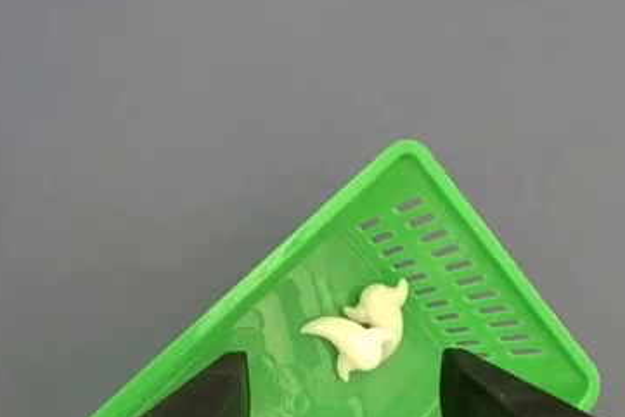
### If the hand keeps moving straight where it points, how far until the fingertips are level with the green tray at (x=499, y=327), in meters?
0.091m

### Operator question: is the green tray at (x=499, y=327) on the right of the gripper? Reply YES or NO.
YES

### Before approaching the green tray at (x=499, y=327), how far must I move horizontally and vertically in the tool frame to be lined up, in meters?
0.065m right, 0.027m down

